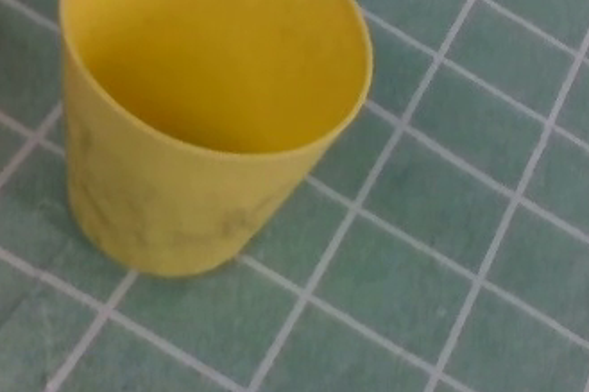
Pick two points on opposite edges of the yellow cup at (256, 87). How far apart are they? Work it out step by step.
Real span ≈ 7.8 cm
Edge pixels: (63, 95), (370, 83)
Span in the image = √((370 − 63)² + (95 − 83)²) = 307 px
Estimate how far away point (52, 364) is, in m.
0.310
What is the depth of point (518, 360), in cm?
36.5
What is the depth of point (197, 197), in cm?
27.3
